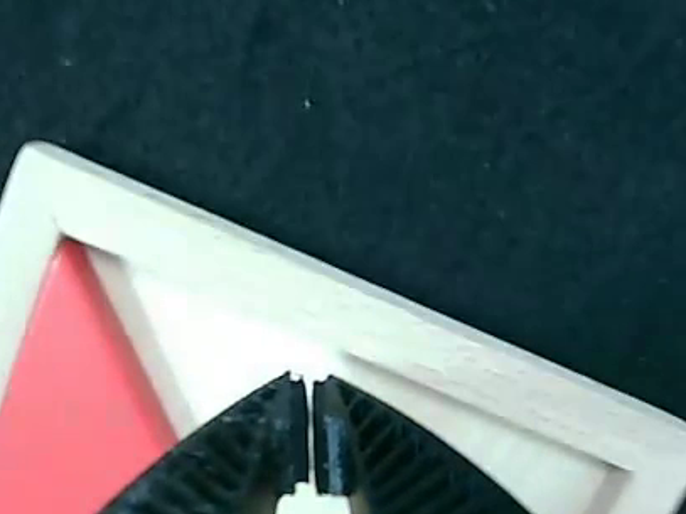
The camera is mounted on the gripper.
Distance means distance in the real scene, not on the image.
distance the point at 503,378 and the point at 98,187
The distance from the point at 503,378 to the point at 98,187 is 7.7 centimeters.

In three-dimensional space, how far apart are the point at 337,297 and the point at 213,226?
The direct distance between the point at 337,297 and the point at 213,226 works out to 2.4 centimeters.

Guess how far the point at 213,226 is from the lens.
Along the camera's viewing axis, the point at 213,226 is 12.9 centimeters out.

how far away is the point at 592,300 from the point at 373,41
Taking depth into account, the point at 373,41 and the point at 592,300 are 5.9 centimeters apart.

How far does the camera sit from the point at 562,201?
The camera is separated from the point at 562,201 by 13.2 centimeters.

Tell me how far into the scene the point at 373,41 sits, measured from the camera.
Seen from the camera, the point at 373,41 lies at a depth of 12.7 centimeters.

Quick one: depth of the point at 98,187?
In this image, the depth of the point at 98,187 is roughly 12.7 centimeters.

